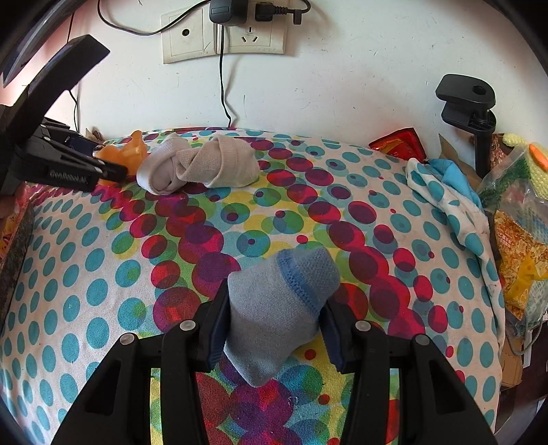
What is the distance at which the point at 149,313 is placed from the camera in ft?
0.37

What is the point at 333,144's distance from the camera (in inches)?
9.86

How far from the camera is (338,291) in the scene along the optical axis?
0.13m

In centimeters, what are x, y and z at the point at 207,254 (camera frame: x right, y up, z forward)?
(-4.6, -1.6, 14.4)

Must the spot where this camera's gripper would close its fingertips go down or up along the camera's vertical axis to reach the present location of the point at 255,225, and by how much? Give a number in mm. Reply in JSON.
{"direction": "up", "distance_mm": 42}

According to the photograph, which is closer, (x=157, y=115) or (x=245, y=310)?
(x=245, y=310)

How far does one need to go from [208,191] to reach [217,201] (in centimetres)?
1.8

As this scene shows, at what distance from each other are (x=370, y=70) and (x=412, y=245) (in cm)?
21.2

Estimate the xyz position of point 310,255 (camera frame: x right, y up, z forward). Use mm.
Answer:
(16, -9, 87)

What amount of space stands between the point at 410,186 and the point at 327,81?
162 millimetres

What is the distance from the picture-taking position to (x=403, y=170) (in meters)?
0.23

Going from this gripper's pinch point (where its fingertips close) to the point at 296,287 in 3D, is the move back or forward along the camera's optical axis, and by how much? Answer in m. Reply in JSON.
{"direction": "back", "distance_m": 0.046}

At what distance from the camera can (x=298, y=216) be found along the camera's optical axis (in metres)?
0.17

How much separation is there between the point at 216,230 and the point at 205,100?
21.0 cm

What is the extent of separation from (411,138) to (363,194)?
0.14m

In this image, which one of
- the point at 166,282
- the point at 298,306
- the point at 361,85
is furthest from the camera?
the point at 361,85

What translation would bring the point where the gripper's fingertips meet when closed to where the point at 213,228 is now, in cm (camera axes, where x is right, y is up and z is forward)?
(-4.7, 4.0, 3.1)

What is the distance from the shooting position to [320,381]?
3.65 inches

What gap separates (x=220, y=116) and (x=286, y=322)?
0.28 metres

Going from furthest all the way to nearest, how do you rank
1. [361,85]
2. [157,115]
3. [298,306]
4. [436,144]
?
[157,115] → [436,144] → [361,85] → [298,306]

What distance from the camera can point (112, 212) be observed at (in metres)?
0.17

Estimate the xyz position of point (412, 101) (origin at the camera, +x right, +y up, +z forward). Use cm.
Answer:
(18.6, 17.4, 19.4)

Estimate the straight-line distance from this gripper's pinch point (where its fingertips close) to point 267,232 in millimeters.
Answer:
47

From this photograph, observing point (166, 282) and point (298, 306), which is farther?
point (166, 282)

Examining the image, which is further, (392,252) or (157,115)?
(157,115)

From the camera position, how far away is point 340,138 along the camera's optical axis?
26.3 centimetres

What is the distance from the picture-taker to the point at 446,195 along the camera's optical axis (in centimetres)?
16.0
